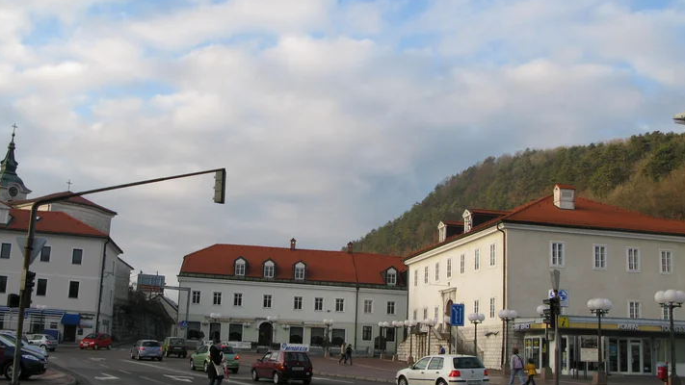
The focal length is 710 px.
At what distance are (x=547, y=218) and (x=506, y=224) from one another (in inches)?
126

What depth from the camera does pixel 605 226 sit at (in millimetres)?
46366

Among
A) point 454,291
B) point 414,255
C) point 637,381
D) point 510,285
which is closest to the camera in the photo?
point 637,381

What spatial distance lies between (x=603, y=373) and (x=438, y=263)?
29584 millimetres

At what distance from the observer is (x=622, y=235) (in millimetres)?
46854

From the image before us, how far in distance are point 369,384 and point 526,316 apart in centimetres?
1800

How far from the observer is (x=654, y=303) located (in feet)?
154

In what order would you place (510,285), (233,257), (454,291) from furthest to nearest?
(233,257) > (454,291) > (510,285)

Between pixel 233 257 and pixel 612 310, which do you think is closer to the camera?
pixel 612 310

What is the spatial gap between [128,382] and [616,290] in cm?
3249

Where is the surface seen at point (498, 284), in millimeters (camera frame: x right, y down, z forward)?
(10087, 5953, 46177)

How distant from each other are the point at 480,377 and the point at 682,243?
29.9 meters

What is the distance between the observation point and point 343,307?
77.2m

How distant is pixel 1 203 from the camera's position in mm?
68213

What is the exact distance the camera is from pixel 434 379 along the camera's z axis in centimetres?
2443

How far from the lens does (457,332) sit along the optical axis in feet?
164

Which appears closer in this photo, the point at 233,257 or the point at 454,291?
the point at 454,291

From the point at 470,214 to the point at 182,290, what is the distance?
32881mm

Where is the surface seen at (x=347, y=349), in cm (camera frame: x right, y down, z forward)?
(33, 1103, 4977)

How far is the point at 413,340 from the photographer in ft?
190

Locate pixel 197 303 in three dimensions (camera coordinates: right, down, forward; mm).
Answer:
(-15162, 11599, 73829)

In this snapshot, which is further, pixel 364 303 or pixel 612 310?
pixel 364 303

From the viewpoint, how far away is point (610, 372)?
39416mm
